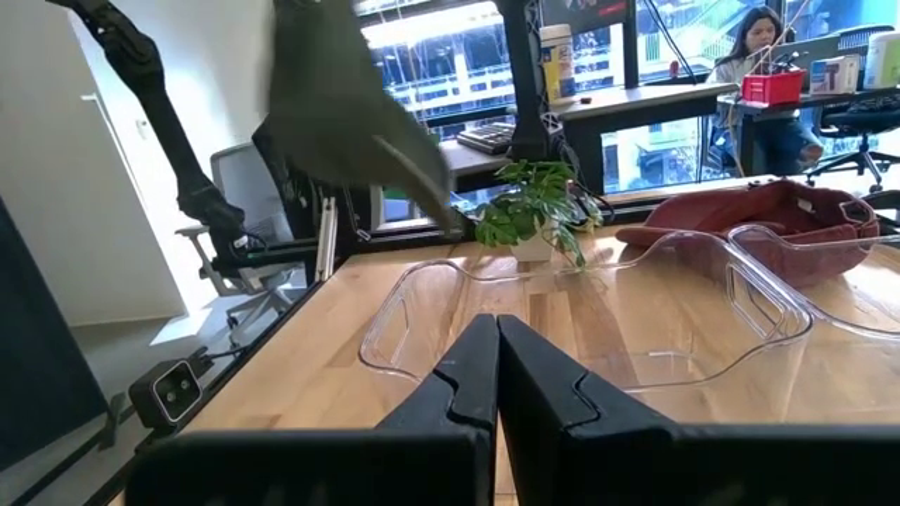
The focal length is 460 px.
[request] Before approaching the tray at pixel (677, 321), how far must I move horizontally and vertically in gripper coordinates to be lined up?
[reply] 20.4 centimeters to the right and 16.3 centimeters down.
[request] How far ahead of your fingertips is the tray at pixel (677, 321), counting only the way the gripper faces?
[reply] 30.2 centimeters.
